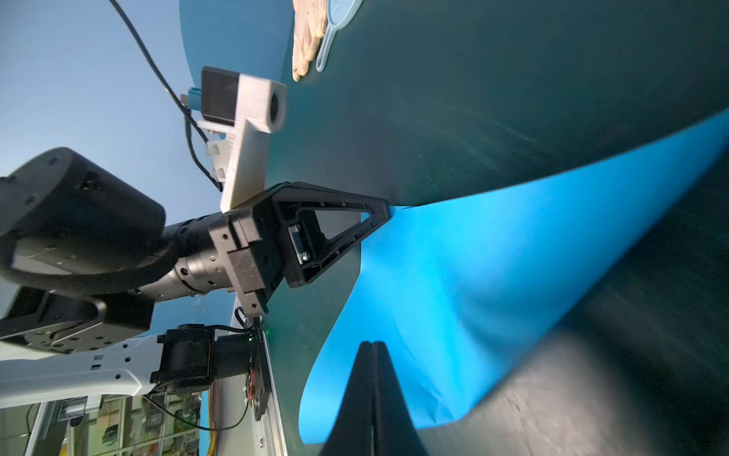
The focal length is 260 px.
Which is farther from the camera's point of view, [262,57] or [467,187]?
[262,57]

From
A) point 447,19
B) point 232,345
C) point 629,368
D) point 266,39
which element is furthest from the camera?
point 266,39

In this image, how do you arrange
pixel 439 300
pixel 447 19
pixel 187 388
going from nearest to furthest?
1. pixel 439 300
2. pixel 447 19
3. pixel 187 388

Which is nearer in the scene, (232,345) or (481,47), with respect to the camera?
(481,47)

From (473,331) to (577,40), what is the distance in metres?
0.128

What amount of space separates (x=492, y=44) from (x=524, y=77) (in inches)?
1.23

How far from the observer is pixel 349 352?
159mm

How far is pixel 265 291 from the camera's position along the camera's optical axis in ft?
0.538

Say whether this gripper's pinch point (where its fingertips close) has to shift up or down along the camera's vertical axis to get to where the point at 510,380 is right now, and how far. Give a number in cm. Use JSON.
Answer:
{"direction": "down", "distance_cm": 1.8}

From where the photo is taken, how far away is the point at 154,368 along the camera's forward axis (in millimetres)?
371

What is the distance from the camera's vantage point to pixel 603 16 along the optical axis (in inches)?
4.00

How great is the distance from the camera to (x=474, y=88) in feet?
0.488

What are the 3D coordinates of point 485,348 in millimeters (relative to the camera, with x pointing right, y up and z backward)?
(56, -57, -119)

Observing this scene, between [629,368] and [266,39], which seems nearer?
[629,368]

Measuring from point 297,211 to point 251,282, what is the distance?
0.051 meters

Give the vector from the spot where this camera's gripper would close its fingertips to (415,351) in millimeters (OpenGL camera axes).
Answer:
(30, -24, -57)

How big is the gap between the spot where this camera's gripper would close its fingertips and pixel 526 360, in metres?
0.072

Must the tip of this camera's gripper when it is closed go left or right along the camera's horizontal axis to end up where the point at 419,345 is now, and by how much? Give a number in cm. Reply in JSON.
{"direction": "right", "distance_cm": 3.2}

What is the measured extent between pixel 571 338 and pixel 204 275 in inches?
8.50

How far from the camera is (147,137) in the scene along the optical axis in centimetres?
57.9

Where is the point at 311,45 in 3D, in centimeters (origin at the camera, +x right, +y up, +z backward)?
(-8.2, 24.8, -39.7)

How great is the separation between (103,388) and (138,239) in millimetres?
342

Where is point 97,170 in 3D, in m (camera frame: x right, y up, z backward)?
(-0.154, 0.025, -0.147)

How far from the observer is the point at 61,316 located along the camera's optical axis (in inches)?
6.93

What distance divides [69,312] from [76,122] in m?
0.582

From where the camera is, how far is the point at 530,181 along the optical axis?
117mm

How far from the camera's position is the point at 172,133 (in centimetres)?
59.0
